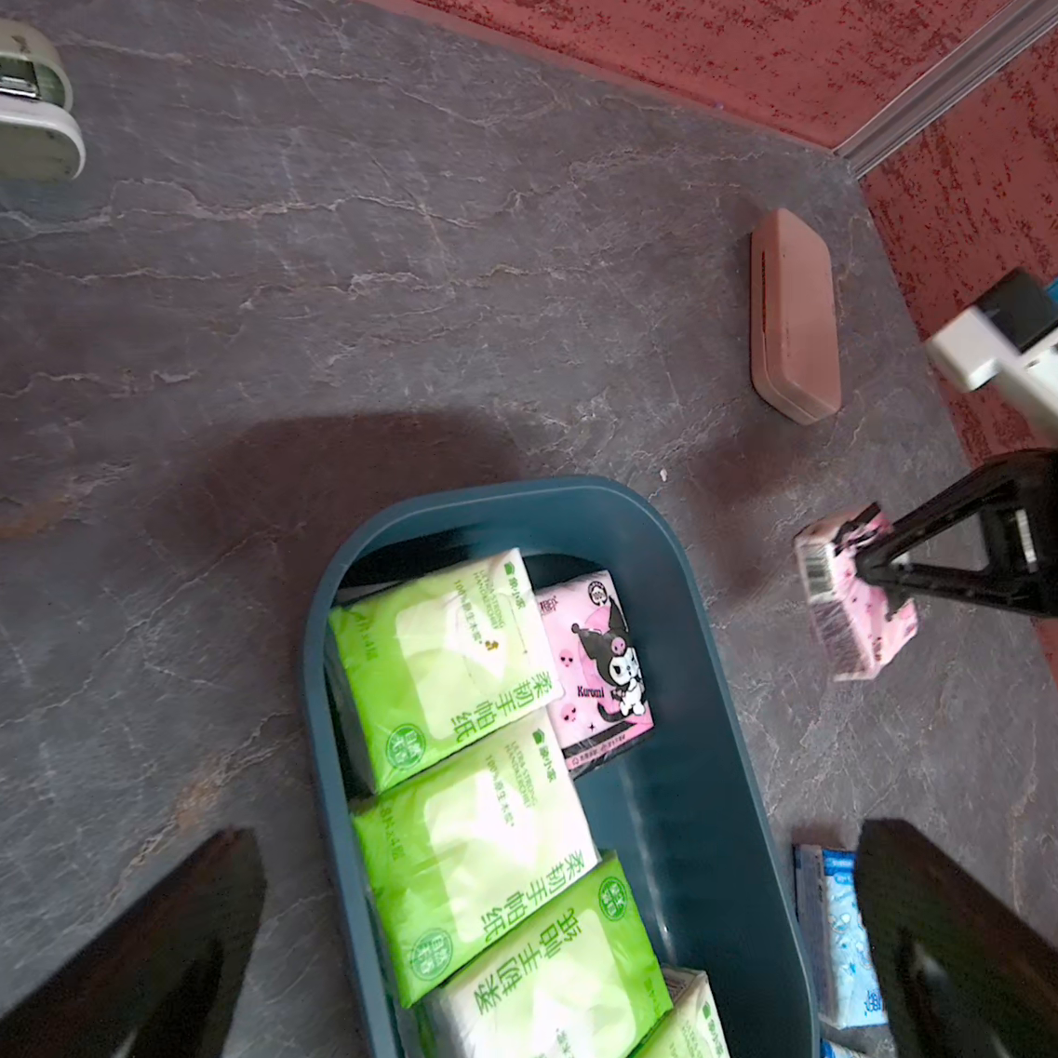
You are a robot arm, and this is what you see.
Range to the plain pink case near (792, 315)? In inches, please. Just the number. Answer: 18.3
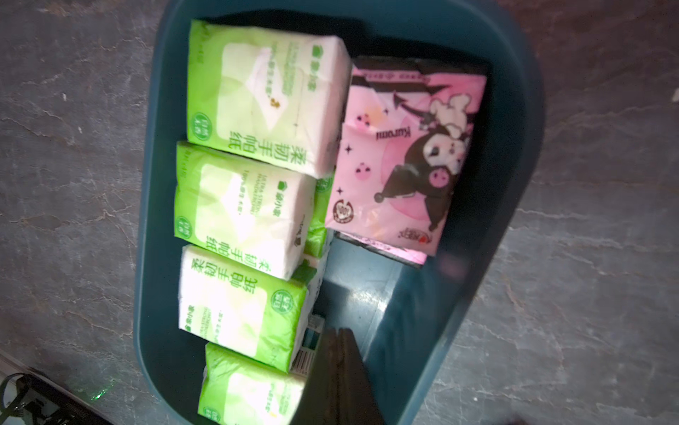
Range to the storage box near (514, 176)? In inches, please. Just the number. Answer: 3.3
